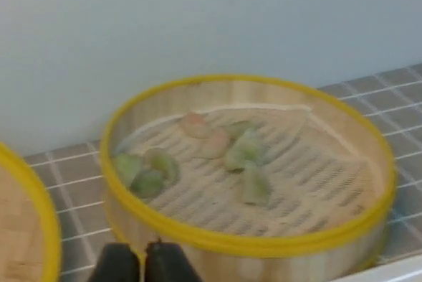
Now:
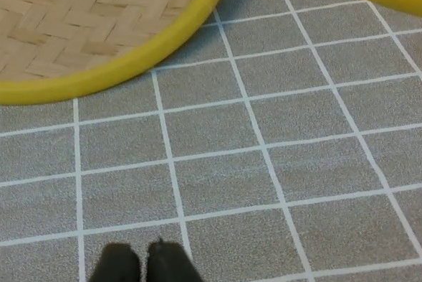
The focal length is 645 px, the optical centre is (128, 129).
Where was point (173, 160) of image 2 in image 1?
out of view
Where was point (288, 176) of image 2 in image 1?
out of view
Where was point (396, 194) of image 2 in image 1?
out of view
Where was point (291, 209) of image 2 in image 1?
out of view
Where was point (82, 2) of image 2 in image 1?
out of view
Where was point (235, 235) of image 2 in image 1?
out of view
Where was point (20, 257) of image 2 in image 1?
out of view
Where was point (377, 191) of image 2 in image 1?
out of view
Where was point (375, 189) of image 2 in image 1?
out of view
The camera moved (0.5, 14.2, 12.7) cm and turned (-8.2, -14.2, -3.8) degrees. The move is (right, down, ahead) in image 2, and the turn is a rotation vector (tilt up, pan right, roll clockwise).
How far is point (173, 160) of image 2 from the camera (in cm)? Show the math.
Match in image 1: out of view, so can't triangulate
Depth by eye ≈ 33.2 cm
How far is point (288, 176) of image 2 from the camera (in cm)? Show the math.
Match in image 1: out of view, so can't triangulate
Depth by eye ≈ 31.4 cm
